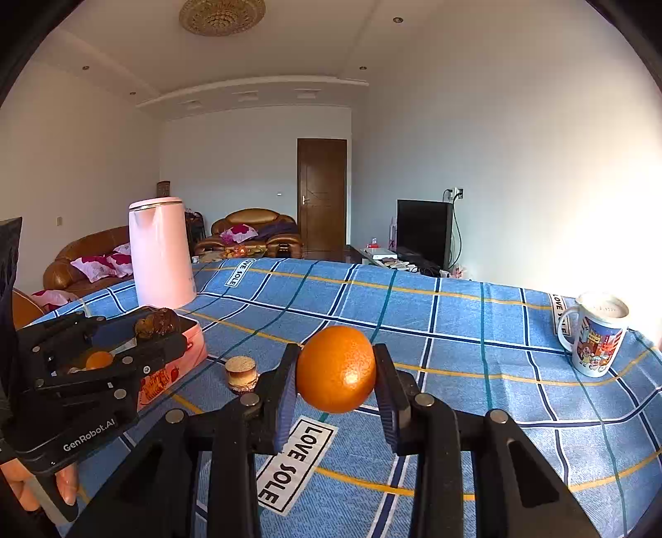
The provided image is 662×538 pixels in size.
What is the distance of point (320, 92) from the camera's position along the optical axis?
3182 millimetres

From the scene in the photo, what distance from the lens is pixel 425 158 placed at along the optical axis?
1891mm

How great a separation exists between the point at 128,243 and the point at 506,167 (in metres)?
3.68

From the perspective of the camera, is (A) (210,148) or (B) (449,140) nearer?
(B) (449,140)

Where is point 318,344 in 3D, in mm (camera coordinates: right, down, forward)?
(-7, 25, 105)

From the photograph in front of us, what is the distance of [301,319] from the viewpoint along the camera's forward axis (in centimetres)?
39.2

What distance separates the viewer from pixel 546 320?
298mm

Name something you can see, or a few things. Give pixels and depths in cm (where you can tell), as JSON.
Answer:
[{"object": "brown passion fruit", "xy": [159, 323], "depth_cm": 13.9}, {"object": "cloth", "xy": [455, 331], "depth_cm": 33.4}, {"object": "kettle", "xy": [159, 253], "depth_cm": 39.0}, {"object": "small brown fruit", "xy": [241, 375], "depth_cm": 22.8}, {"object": "tin", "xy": [182, 360]}, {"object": "mug", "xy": [595, 337]}]

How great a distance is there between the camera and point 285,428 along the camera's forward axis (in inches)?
2.84

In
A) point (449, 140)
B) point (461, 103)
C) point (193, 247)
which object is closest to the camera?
point (461, 103)

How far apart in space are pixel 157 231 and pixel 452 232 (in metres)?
1.54

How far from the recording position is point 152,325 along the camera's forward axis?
0.14m

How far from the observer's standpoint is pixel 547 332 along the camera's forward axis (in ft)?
0.94

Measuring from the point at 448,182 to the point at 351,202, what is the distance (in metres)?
2.94

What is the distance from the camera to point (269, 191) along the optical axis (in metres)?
4.04

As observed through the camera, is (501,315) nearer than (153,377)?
No

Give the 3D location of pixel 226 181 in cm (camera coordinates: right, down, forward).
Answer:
(-182.6, -177.4, 380.6)

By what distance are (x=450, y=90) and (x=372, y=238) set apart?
2.31 m
